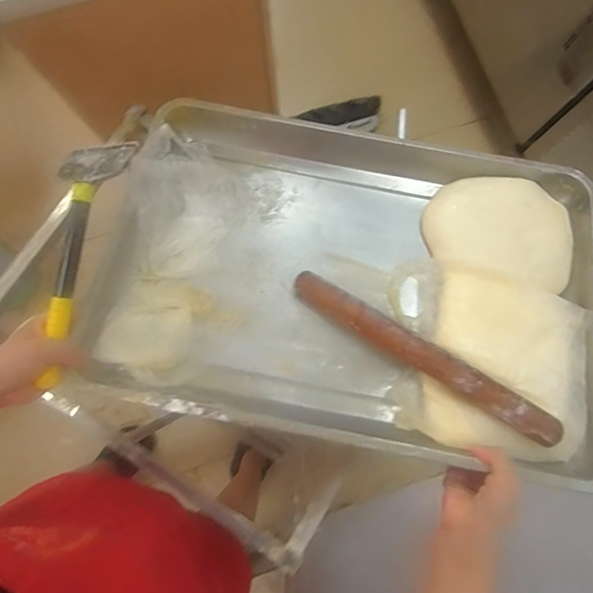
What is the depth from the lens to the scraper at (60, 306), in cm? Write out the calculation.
Edge pixels: (124, 141), (39, 390)
True span across the view ≈ 28.8 cm
Apparent span = sqrt((124 - 39)^2 + (390 - 141)^2) = 263 px
Focal length ≈ 440 px
Depth = focal length * true span / apparent span = 440 * 28.8 / 263 = 48.2 cm
